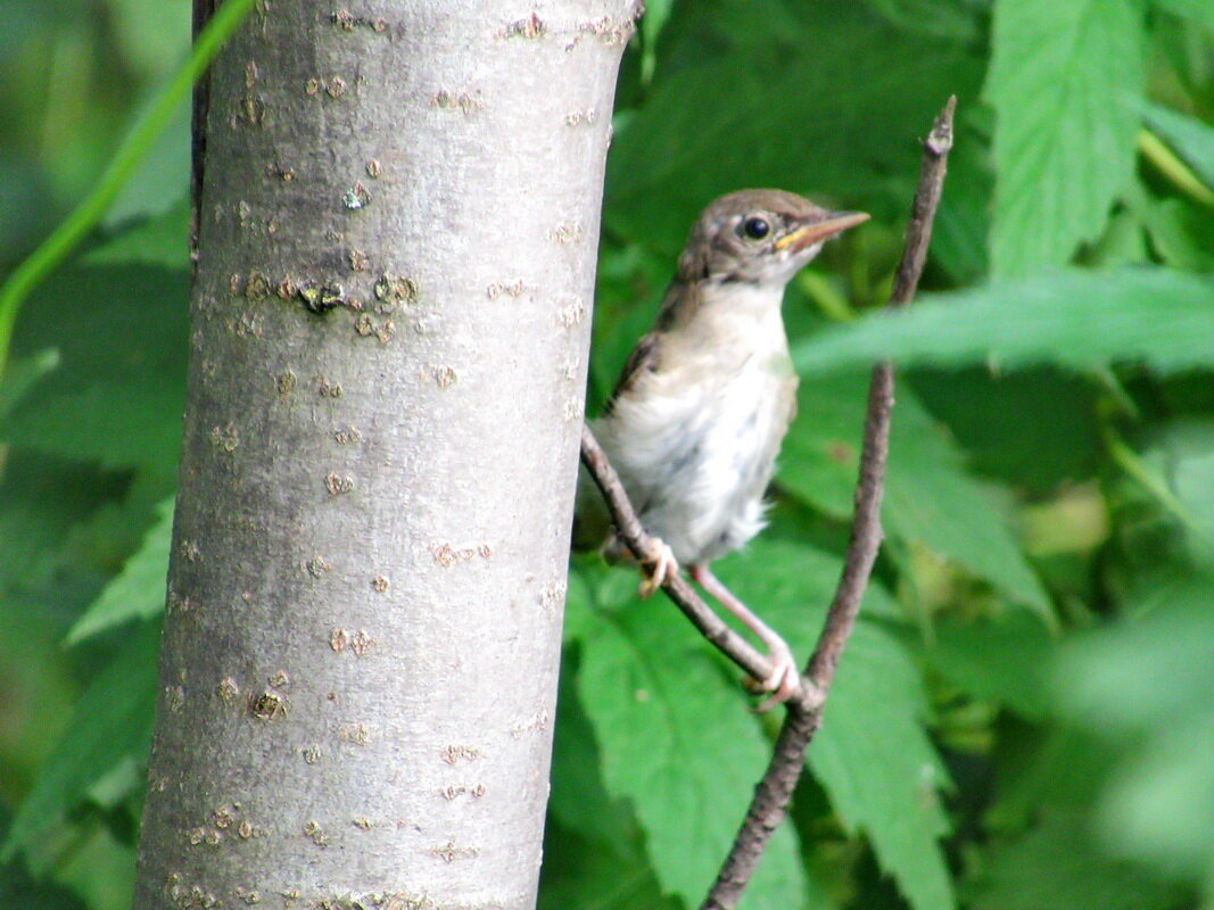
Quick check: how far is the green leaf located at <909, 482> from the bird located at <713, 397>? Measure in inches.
2.0 in
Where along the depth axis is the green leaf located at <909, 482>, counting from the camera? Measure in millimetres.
374 mm
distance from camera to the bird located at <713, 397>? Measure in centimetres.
40.8 cm
